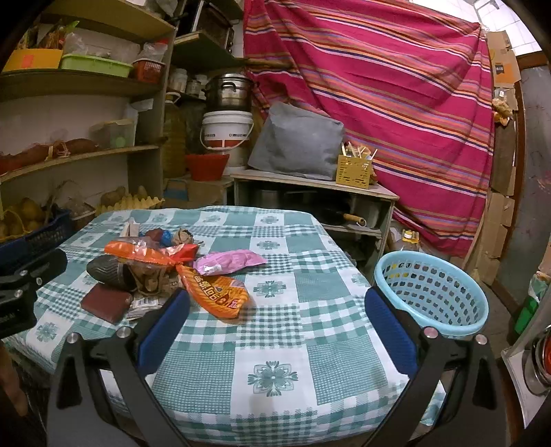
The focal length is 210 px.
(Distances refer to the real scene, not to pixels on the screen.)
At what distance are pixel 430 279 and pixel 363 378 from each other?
351 millimetres

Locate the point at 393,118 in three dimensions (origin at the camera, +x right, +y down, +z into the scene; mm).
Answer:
(700, -644, 1010)

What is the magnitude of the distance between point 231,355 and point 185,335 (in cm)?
6.4

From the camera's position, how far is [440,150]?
3.240 feet

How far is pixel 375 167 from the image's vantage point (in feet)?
3.675

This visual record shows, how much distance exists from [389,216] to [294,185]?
1.663 feet

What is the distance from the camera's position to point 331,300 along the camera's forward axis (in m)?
0.288

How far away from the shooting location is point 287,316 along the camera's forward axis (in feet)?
0.855

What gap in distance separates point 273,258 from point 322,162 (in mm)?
681

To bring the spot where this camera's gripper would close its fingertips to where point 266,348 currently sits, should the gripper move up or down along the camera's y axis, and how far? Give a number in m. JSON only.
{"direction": "down", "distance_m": 0.099}

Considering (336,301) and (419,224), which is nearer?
(336,301)

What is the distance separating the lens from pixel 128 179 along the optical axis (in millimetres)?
937

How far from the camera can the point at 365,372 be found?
0.171 m

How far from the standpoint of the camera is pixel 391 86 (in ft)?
3.070

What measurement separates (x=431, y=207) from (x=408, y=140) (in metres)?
0.464

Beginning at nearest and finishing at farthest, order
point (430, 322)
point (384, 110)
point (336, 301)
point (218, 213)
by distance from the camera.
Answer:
point (430, 322), point (336, 301), point (218, 213), point (384, 110)

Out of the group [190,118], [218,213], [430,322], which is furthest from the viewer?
[190,118]

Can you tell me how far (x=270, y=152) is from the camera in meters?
1.084

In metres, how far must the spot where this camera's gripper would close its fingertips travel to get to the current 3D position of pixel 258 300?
0.172

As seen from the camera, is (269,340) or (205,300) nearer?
(269,340)

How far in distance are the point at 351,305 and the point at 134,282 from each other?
12.45 inches

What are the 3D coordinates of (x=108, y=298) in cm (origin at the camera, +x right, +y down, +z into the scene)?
(-23.9, 10.3, 21.8)

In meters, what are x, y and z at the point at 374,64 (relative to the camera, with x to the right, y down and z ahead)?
(0.583, -0.968, 0.888)

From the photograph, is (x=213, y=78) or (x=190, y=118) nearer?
(x=213, y=78)

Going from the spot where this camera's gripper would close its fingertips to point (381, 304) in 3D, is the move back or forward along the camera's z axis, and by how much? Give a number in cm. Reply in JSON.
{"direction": "back", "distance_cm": 4.6}

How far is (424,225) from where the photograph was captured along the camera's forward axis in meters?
1.186

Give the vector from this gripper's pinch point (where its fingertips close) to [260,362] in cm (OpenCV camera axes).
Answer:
(-1.8, 10.6, 5.9)
